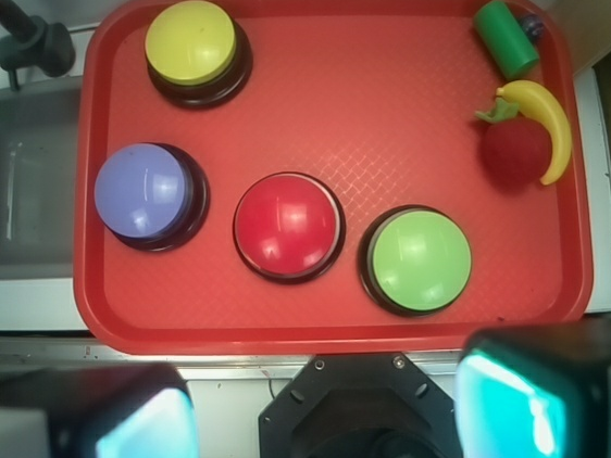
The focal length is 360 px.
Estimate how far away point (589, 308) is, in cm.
29.2
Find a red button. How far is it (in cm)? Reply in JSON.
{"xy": [287, 224], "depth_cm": 25.1}
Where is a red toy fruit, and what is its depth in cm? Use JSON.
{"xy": [514, 153], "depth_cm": 26.4}
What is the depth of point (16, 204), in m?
0.339
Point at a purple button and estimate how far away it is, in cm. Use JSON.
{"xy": [141, 192], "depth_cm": 25.2}
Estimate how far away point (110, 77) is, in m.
0.290
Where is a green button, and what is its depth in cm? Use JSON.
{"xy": [418, 261], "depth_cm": 25.3}
